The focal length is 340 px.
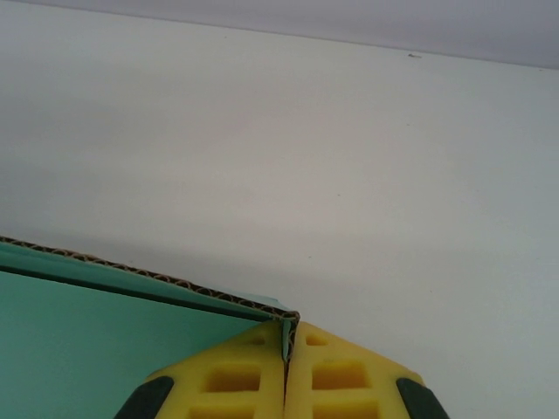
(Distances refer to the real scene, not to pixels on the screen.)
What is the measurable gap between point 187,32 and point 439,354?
47.6 centimetres

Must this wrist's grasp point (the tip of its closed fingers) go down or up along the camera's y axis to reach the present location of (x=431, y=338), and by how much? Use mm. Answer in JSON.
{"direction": "down", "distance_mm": 43}

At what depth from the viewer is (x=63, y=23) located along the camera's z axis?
44.8 centimetres

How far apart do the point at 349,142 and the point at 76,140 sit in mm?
248

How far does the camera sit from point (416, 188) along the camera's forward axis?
29.6 centimetres

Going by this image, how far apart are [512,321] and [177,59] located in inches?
16.53

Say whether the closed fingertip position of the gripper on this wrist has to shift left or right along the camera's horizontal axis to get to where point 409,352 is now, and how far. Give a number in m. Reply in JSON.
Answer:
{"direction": "right", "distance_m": 0.075}

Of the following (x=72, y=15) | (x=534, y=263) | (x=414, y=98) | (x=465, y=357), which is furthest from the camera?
(x=72, y=15)

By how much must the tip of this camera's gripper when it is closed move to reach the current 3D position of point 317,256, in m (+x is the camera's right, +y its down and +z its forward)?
(0.025, -0.003, 0.145)

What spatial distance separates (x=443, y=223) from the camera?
272 mm

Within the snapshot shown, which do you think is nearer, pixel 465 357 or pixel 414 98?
pixel 465 357

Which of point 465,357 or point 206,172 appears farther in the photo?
point 206,172

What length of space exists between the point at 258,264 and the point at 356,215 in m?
0.090

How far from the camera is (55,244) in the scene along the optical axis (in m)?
0.224

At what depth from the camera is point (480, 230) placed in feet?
0.890

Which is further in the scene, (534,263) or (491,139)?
(491,139)

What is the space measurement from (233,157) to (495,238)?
22.4 cm

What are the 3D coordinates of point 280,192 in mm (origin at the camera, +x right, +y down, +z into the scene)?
(0, -13, 277)

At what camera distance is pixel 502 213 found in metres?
0.286

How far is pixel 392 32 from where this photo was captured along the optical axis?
0.533 metres

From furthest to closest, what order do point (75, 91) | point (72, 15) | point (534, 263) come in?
point (72, 15)
point (75, 91)
point (534, 263)

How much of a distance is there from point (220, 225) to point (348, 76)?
0.919 feet

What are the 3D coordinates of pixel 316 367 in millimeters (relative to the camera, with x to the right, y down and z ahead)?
(7, 33, 71)

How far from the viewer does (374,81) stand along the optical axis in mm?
421

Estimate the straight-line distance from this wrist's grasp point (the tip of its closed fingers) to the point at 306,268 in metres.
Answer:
0.139

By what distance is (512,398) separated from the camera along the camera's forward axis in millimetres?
188

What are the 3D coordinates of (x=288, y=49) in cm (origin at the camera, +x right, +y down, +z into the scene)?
(1.0, -21.6, 45.8)
